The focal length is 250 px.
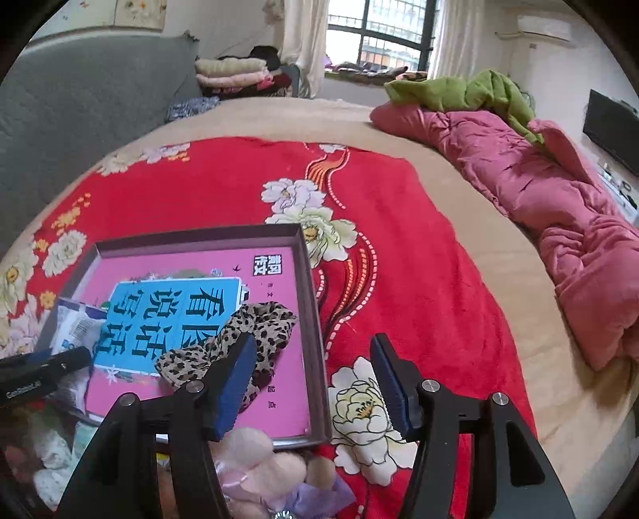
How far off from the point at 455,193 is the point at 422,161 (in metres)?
0.177

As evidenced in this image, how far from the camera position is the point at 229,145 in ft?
1.608

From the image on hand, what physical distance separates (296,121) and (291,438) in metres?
0.921

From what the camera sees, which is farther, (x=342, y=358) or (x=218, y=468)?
(x=342, y=358)

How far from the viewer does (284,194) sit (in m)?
0.374

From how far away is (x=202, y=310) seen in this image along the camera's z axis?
217 millimetres

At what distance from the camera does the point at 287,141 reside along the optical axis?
50.4 cm

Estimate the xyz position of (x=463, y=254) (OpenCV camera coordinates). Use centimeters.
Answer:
(20.6, -2.7, 29.9)

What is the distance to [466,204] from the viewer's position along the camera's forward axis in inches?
17.97

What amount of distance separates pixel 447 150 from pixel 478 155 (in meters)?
0.138

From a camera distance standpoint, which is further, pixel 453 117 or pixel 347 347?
pixel 453 117

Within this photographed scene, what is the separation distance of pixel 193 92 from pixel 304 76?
1215 millimetres

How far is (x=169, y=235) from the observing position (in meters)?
0.260

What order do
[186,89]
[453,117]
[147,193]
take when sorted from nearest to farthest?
[147,193]
[453,117]
[186,89]

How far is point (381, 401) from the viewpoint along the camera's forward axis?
0.156 m

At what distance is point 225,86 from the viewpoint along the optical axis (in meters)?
1.249

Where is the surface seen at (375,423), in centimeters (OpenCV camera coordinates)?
(4.1, 10.2, 14.2)
